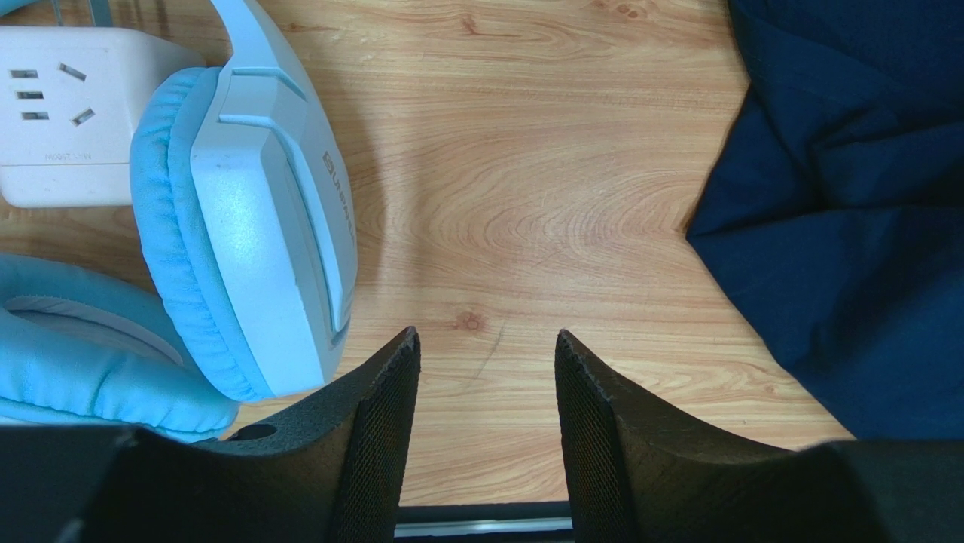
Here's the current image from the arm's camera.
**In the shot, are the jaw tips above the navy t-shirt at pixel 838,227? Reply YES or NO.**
NO

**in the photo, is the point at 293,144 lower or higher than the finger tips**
higher

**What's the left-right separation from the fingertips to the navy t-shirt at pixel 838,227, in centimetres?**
18.6 cm to the right

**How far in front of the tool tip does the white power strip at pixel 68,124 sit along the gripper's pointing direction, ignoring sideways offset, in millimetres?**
59 mm

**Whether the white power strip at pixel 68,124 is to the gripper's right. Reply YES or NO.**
NO

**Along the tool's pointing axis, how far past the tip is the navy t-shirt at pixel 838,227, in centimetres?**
10.5 cm

